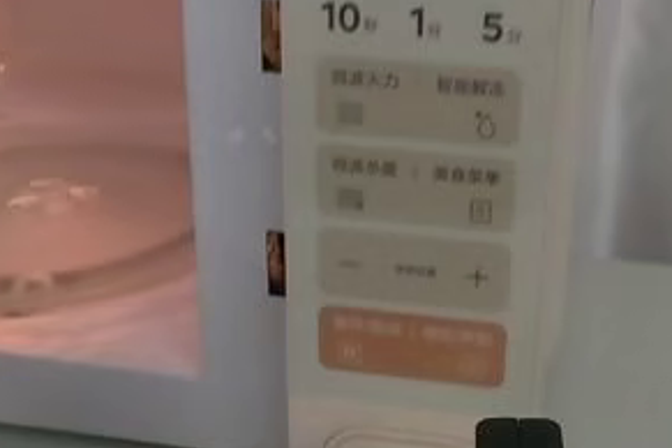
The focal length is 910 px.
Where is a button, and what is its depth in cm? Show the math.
Location: (368, 266)
Edge pixels: (320, 262), (508, 278)
Size in pixels = sqrt((508 - 320)^2 + (278 - 262)^2) = 189 px
Real size: about 5.6 cm
Distance from the camera = focal length * real size / size in pixels = 910 * 5.6 / 189 = 27.0 cm
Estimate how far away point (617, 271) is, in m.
0.520
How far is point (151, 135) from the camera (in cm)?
54.9
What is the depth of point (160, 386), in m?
0.321
